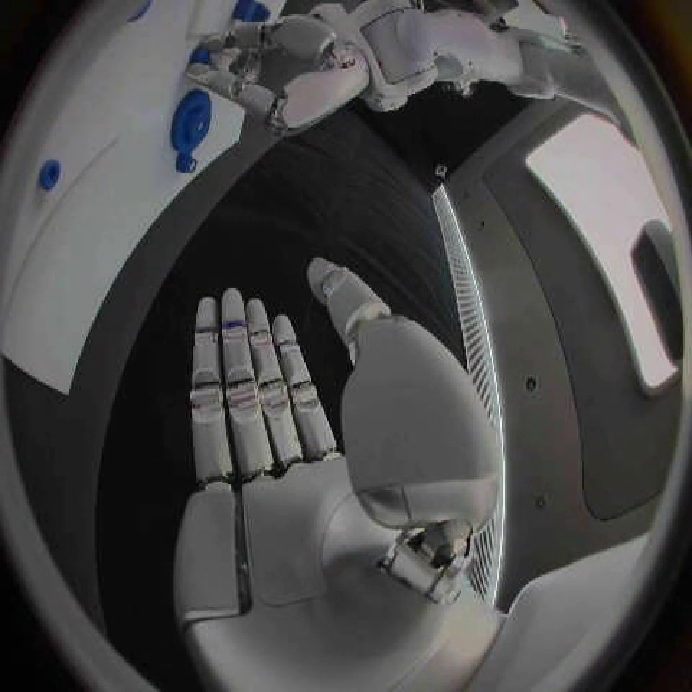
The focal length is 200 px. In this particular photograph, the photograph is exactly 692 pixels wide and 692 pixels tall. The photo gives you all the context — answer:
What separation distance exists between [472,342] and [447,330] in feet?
1.19

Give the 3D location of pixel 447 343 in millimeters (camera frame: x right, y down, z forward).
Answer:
(810, -1, 1375)

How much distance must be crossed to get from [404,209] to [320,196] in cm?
99.6

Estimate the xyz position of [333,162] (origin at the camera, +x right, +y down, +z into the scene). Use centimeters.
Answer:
(-6.1, -103.1, 115.1)

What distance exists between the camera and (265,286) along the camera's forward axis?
2.232 feet

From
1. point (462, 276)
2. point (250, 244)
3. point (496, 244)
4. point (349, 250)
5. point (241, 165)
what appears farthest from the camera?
point (462, 276)

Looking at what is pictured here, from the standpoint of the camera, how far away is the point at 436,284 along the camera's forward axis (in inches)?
61.11

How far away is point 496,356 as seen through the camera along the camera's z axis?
132.2 centimetres

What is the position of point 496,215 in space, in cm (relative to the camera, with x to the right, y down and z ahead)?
(159.2, -106.4, 146.8)

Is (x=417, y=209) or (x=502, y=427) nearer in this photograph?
(x=502, y=427)

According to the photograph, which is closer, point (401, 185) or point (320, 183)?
point (320, 183)

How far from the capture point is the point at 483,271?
1.58m

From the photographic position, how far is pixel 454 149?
1.93 meters

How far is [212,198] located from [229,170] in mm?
64

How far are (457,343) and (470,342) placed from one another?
0.19 metres

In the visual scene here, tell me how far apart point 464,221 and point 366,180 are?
1.41 meters

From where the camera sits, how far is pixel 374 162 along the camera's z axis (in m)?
1.55

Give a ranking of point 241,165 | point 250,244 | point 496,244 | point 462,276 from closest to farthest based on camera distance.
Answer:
point 241,165 < point 250,244 < point 496,244 < point 462,276

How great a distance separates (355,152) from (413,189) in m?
0.93

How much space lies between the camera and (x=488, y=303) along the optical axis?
1495 mm

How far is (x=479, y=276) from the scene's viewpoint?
162.7cm

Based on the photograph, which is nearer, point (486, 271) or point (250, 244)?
point (250, 244)

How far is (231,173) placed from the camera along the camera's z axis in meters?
0.31
